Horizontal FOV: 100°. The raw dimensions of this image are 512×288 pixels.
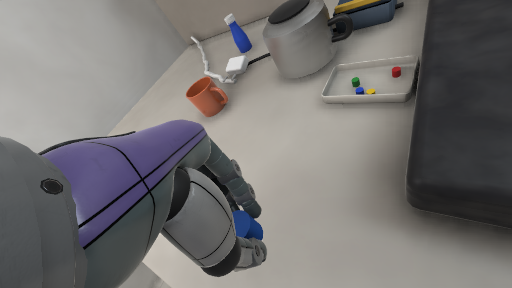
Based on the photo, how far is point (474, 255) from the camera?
215 millimetres

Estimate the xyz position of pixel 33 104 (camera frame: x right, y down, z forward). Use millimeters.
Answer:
(-959, -170, 927)

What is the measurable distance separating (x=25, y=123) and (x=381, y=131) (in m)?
1.310

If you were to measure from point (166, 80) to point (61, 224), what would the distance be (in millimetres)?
1169

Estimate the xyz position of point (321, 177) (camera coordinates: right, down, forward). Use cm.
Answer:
(10.6, 5.4, 34.7)

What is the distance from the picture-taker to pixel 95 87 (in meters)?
1.094

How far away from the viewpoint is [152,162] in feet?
0.240

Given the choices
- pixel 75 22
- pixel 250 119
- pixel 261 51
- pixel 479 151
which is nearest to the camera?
pixel 479 151

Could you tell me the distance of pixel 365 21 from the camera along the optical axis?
52.7 centimetres

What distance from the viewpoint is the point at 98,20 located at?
1.084 meters

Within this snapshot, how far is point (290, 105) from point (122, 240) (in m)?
0.468

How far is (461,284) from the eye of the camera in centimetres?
20.7

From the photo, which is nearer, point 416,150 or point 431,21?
point 416,150

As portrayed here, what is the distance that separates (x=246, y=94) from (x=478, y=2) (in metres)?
0.473

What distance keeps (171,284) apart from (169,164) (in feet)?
1.225

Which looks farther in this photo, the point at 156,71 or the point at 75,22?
the point at 156,71

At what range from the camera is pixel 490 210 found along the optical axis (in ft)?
0.642

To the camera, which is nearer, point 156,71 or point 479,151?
point 479,151

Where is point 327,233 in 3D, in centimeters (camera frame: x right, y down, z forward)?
(9.7, 12.1, 29.2)

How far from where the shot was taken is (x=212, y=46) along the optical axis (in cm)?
106.4

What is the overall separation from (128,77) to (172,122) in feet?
4.365

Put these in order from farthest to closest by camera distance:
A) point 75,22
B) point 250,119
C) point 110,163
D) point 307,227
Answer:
point 75,22, point 250,119, point 307,227, point 110,163

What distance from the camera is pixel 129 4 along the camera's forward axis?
1.188 metres
